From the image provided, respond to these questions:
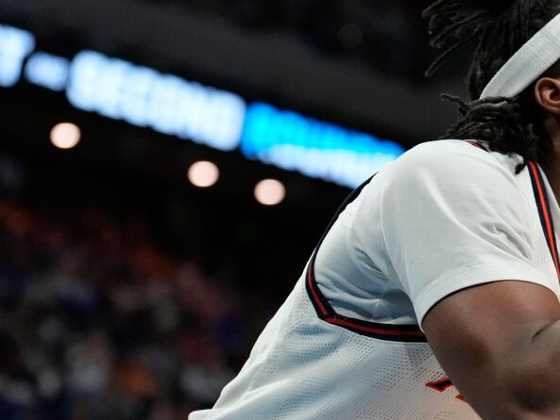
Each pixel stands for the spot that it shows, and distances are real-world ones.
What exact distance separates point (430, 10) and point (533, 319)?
1082 mm

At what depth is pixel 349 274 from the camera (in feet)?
8.12

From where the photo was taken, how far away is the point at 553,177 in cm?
257

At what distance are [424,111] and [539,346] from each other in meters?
14.8

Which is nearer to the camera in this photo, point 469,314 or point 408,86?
point 469,314

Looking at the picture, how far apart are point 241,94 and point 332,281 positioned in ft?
44.6

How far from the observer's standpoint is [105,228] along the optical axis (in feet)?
59.3

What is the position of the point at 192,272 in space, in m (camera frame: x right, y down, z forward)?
(-1.05, 0.75, 18.05)

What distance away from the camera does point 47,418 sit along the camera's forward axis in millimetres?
13295

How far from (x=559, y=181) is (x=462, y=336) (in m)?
0.55

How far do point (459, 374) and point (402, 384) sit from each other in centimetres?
26

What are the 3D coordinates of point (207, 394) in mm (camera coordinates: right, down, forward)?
(-747, 1901, 15447)

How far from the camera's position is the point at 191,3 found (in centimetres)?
1565

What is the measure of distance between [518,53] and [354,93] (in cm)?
1399

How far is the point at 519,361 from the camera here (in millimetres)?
2033

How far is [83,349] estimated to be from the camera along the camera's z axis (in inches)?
576

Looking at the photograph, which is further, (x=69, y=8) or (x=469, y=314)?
(x=69, y=8)

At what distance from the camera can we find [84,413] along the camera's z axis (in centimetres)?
1356

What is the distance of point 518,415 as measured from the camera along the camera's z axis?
2017 millimetres

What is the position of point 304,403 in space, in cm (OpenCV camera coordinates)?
(4, 31, 240)
